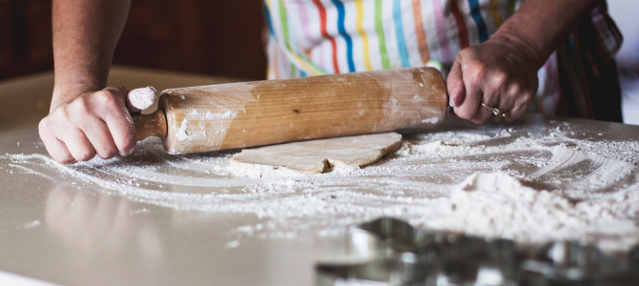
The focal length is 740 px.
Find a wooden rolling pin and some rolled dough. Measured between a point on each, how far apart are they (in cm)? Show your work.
Wooden rolling pin: at (297, 111), depth ≈ 69.7 cm
Rolled dough: at (320, 153), depth ≈ 67.6 cm
Offset in the image plane ≈ 4.6 cm
Depth offset = 69.7 - 67.6 = 2.1 cm
Total distance = √(offset in the image plane² + depth offset²) = √(4.6² + 2.1²) = 5.1 cm
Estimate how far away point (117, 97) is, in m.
0.64
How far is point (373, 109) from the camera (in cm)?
72.2
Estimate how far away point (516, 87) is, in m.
0.76
